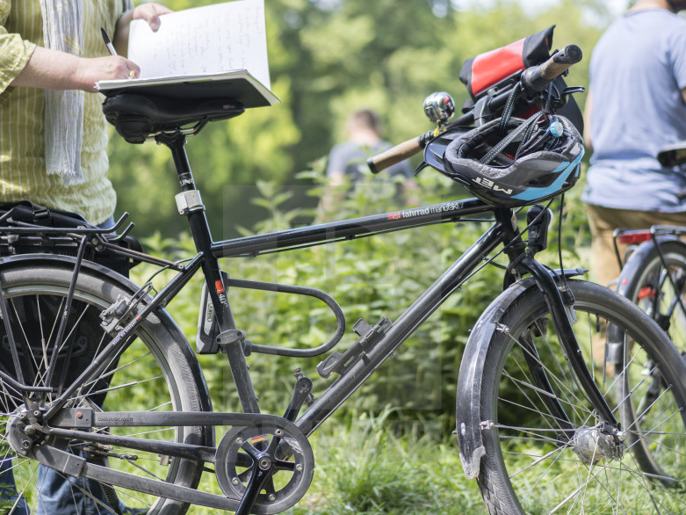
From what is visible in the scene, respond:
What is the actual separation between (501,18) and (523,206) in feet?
127

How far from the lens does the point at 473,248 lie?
2.37m

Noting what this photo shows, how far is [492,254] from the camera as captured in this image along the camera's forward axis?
239 centimetres

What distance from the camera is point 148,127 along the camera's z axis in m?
2.16

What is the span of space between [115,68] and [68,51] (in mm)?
271

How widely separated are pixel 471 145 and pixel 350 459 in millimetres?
1605

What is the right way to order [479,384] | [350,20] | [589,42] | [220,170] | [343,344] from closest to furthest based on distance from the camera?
[479,384], [343,344], [220,170], [350,20], [589,42]

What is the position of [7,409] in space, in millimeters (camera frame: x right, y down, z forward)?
(-941, 427, 2249)

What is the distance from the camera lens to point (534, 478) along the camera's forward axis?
10.6 ft

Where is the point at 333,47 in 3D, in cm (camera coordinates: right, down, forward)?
(-34, -731, 2852)

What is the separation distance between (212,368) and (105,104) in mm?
2596

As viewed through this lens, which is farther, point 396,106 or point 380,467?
point 396,106

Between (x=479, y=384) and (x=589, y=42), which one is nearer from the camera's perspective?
(x=479, y=384)

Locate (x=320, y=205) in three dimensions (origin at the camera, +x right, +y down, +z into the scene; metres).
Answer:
(-0.12, -0.28, 4.39)

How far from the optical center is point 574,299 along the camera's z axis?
7.66ft

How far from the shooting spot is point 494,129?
2261 millimetres

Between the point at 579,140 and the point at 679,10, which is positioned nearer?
the point at 579,140

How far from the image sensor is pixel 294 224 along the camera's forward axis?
194 inches

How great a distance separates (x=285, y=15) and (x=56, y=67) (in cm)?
2876

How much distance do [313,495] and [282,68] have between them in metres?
26.7

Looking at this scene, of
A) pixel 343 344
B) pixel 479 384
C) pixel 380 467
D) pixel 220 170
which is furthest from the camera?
pixel 220 170

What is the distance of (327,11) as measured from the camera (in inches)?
1222

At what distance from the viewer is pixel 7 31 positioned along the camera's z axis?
2.29 m
